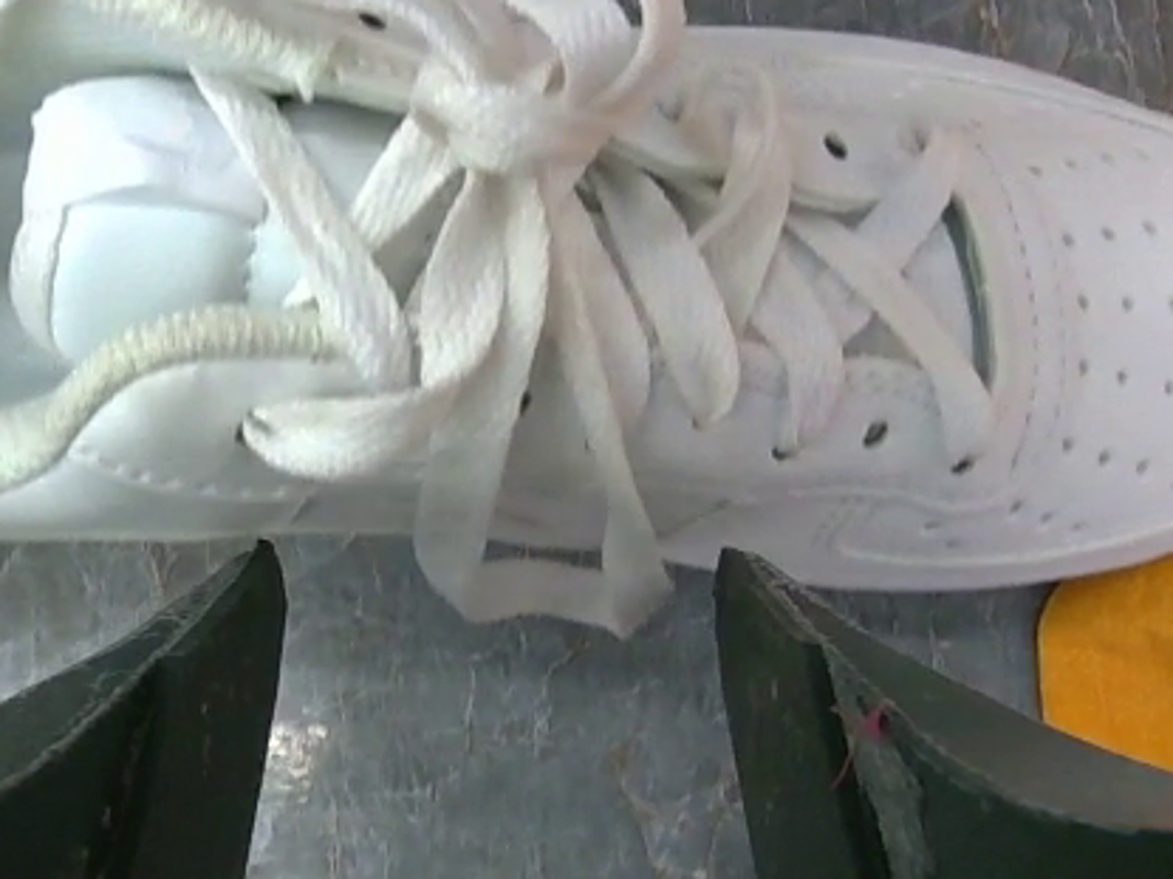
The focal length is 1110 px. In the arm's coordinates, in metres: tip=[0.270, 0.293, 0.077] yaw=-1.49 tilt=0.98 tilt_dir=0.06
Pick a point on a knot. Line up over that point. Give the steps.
Knot: pixel (501, 128)
Going straight down, the gripper lands at: (489, 587)
Error right in the image: about 0.000 m
Error up in the image: about 0.047 m
Image right, in the arm's axes = (cos(yaw), sin(yaw)) = (cos(-1.49), sin(-1.49)) = (0.081, -0.997)
Image up, in the arm's axes = (-sin(yaw), cos(yaw)) = (0.997, 0.081)
Move = error right * image right + error up * image up = 0.000 * (0.081, -0.997) + 0.047 * (0.997, 0.081) = (0.047, 0.004) m
Target = tip + move = (0.270, 0.293) + (0.047, 0.004) = (0.317, 0.297) m
Length of the move = sqrt(0.047^2 + 0.004^2) = 0.047 m
Lined up before the move (within 0.02 m)? 0.047 >= 0.02, so no
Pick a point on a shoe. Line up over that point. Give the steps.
Shoe: pixel (337, 238)
Going straight down, the gripper lands at: (489, 587)
Error right in the image: about -0.017 m
Error up in the image: about 0.036 m
Image right, in the arm's axes = (cos(yaw), sin(yaw)) = (cos(-1.49), sin(-1.49)) = (0.081, -0.997)
Image up, in the arm's axes = (-sin(yaw), cos(yaw)) = (0.997, 0.081)
Move = error right * image right + error up * image up = -0.017 * (0.081, -0.997) + 0.036 * (0.997, 0.081) = (0.035, 0.020) m
Target = tip + move = (0.270, 0.293) + (0.035, 0.020) = (0.305, 0.313) m
Length of the move = sqrt(0.035^2 + 0.020^2) = 0.040 m
Lined up before the move (within 0.02 m)? 0.040 >= 0.02, so no
